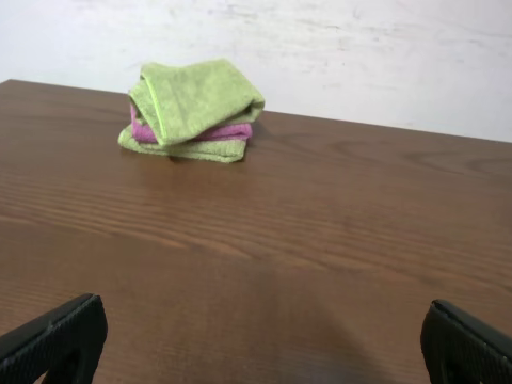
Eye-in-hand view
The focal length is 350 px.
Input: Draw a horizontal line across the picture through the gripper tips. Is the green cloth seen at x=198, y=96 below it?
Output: no
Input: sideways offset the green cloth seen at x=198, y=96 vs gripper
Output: 8.2 centimeters left
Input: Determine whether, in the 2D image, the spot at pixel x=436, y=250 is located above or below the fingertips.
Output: above
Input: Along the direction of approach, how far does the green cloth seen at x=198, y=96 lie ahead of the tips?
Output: 38.6 centimeters
